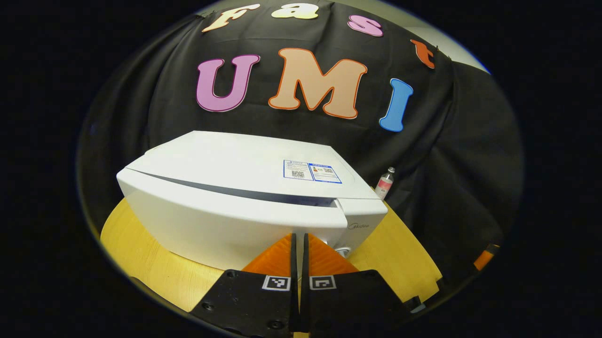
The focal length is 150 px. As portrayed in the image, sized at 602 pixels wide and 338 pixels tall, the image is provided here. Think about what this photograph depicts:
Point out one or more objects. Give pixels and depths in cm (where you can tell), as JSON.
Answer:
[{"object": "yellow wooden table", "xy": [141, 253]}, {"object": "white microwave", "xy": [244, 169], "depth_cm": 18.6}, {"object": "bottle", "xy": [384, 184], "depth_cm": 51.4}]

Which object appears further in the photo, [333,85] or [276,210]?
[333,85]

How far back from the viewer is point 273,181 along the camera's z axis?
17.2 cm

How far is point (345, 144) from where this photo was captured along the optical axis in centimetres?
58.2

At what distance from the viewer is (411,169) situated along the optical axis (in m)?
0.651

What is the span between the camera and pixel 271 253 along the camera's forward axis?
10.0 cm

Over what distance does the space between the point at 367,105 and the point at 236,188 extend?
1.918 feet

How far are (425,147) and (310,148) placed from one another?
707 mm

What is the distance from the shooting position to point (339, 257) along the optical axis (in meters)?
0.094

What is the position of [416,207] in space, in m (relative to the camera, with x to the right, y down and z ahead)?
(0.726, 0.256, 0.709)

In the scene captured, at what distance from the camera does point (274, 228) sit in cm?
12.4

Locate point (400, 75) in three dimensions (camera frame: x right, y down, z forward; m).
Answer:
(0.461, -0.502, 0.430)

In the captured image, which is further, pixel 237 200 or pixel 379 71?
pixel 379 71

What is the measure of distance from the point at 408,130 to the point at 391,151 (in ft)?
0.511

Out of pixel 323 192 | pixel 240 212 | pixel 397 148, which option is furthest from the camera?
pixel 397 148

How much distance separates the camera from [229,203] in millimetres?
124

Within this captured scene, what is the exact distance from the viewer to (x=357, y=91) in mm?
479

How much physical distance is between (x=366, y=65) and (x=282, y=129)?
481 mm
